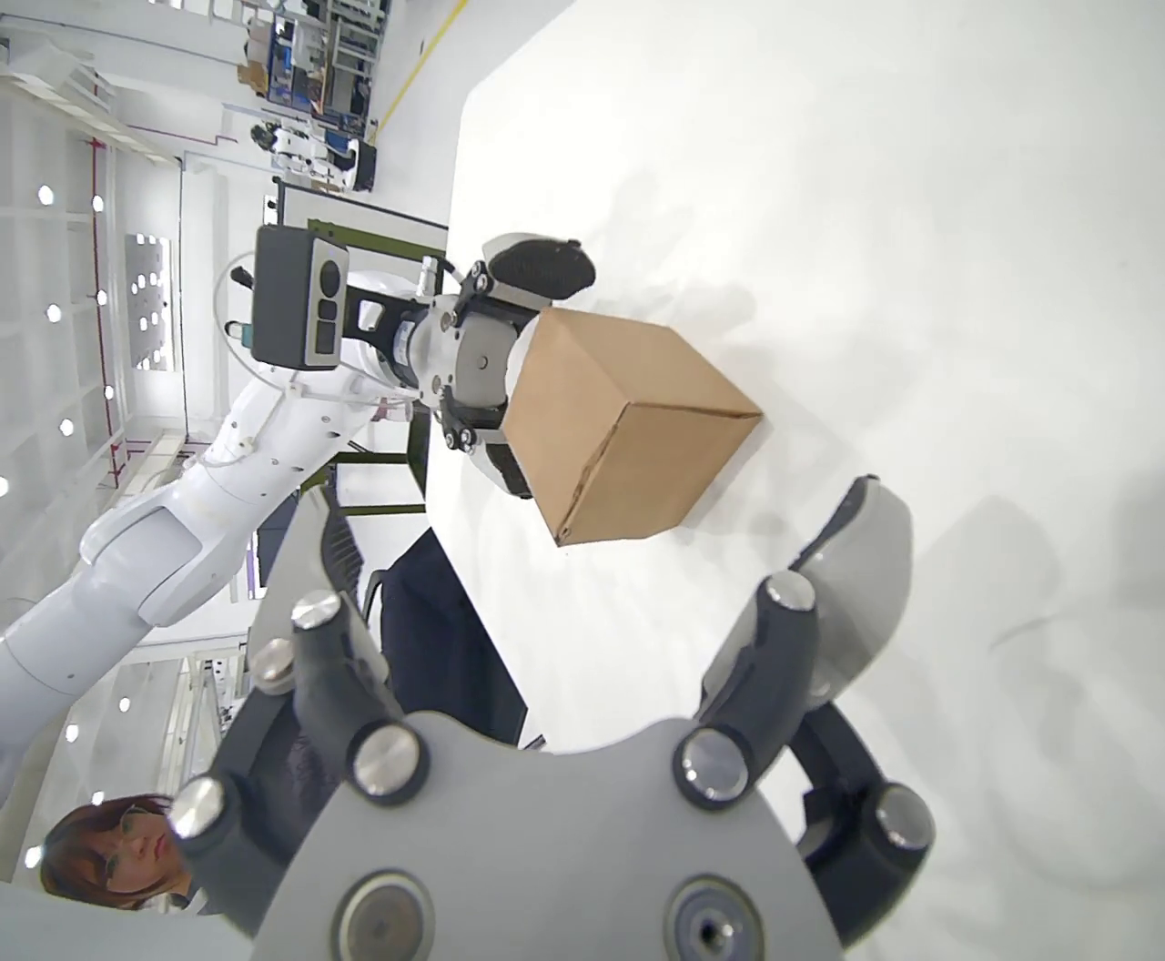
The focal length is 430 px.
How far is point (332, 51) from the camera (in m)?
3.79
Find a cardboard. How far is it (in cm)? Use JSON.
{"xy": [621, 425], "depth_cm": 16.6}
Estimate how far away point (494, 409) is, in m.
0.28
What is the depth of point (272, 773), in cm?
6.6
